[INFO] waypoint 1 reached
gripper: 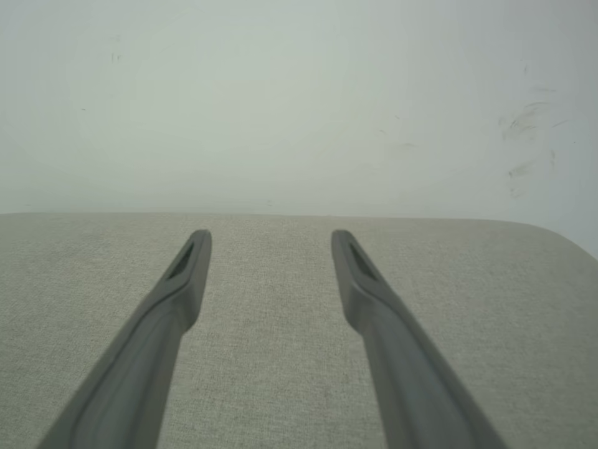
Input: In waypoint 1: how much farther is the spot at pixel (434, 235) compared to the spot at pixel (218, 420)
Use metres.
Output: 0.22
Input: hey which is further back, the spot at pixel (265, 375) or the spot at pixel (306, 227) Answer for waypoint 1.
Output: spot at pixel (306, 227)
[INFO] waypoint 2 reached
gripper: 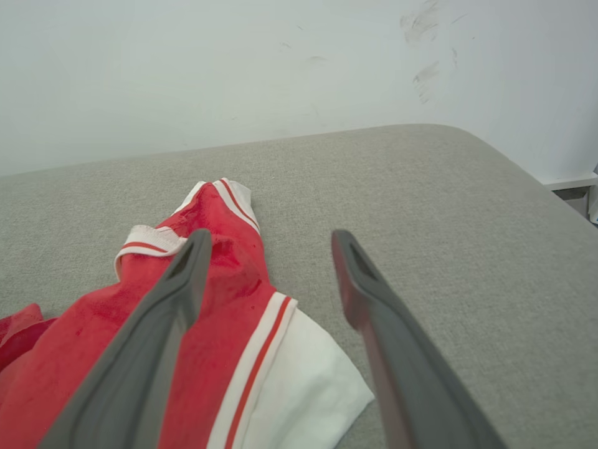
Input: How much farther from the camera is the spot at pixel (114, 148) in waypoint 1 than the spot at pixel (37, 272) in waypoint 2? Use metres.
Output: 0.36
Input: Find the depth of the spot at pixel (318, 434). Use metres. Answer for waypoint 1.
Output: 0.21
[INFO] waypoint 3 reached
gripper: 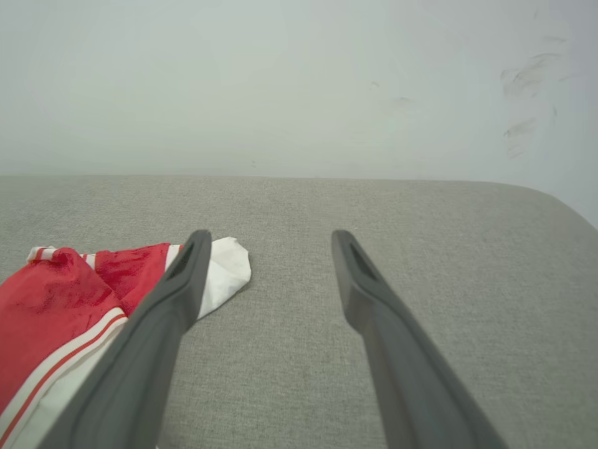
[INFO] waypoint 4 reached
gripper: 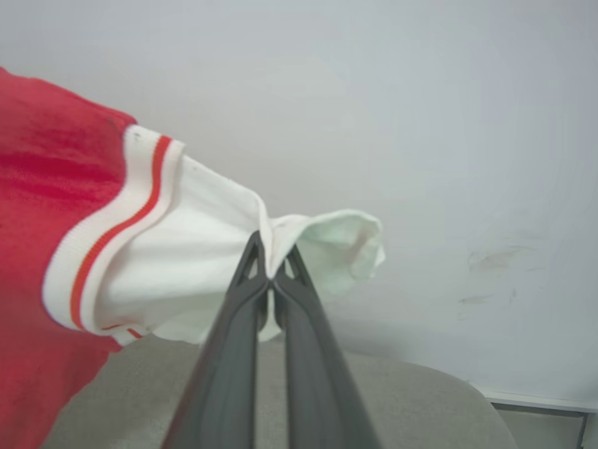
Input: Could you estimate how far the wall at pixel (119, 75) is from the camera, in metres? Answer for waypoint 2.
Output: 0.49
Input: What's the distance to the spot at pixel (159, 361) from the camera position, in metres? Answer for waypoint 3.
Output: 0.06
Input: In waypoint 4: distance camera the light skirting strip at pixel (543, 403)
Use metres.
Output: 0.73
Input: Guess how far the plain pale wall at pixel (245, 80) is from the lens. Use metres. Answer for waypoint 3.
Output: 0.51
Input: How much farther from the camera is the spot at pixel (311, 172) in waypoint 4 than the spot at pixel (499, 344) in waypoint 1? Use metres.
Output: 0.09
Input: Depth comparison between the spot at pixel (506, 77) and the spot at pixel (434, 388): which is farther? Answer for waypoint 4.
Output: spot at pixel (434, 388)
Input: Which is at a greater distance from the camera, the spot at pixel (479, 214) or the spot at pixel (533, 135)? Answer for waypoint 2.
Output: spot at pixel (533, 135)
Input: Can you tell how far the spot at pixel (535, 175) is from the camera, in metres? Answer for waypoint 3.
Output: 0.60
